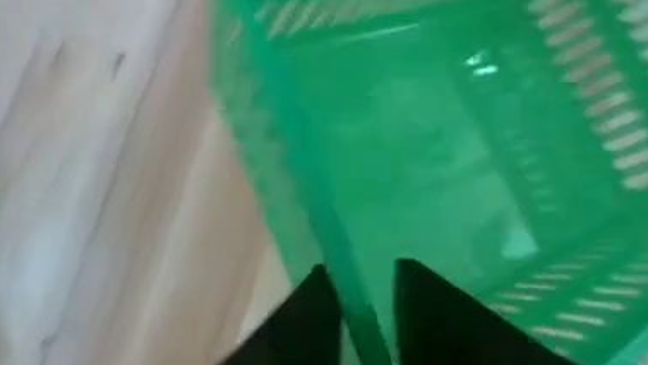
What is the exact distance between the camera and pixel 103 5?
0.28 m

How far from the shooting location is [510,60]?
0.697ft

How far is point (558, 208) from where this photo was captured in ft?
0.66

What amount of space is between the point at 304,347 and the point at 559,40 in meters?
0.19

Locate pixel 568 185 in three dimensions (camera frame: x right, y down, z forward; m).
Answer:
(0.089, 0.001, 0.204)

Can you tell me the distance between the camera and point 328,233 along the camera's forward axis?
9.2cm

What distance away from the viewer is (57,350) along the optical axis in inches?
9.38

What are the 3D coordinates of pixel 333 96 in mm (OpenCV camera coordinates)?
(3, -28, 186)

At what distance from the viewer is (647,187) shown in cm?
19.8

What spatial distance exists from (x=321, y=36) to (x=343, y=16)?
0.01 metres

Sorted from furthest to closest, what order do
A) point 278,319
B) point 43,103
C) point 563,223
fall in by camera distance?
point 43,103, point 563,223, point 278,319

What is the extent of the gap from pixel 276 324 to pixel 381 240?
0.10 meters

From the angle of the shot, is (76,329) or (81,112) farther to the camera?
(81,112)

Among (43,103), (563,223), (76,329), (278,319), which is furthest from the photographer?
(43,103)

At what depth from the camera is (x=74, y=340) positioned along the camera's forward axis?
0.24m

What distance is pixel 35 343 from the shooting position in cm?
23.7

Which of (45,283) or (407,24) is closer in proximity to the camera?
(407,24)

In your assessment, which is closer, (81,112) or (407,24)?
(407,24)

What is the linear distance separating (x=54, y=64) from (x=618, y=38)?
24.8 centimetres

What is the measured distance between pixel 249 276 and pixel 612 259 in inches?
6.21

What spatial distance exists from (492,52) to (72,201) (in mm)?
195

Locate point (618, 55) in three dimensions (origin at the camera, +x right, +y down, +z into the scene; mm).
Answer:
(106, -46, 202)

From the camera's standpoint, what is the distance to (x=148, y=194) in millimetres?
265
